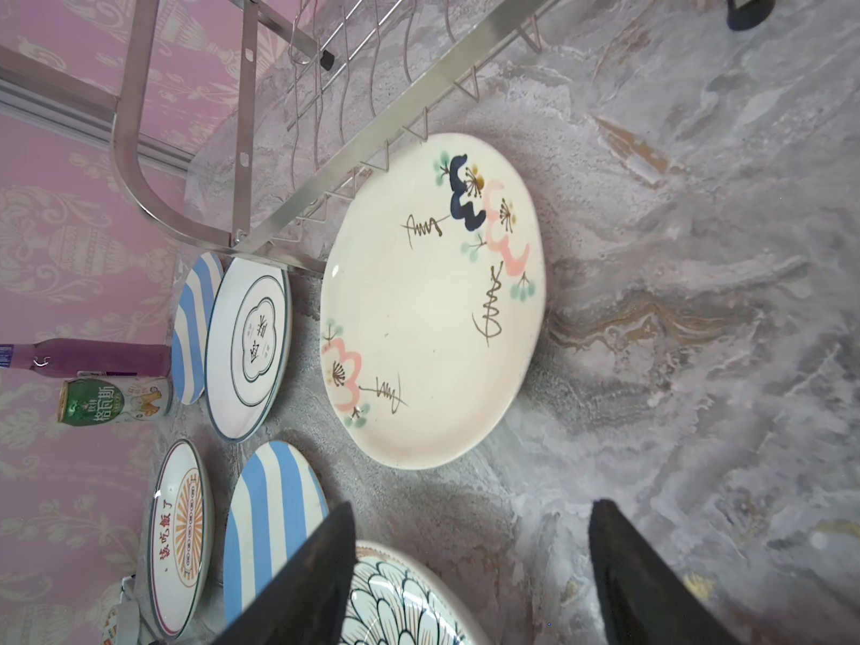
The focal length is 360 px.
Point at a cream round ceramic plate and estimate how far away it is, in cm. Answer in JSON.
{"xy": [433, 294], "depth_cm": 24.5}
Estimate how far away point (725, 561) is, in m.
0.136
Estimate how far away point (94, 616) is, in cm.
59.2
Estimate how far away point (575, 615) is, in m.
0.167
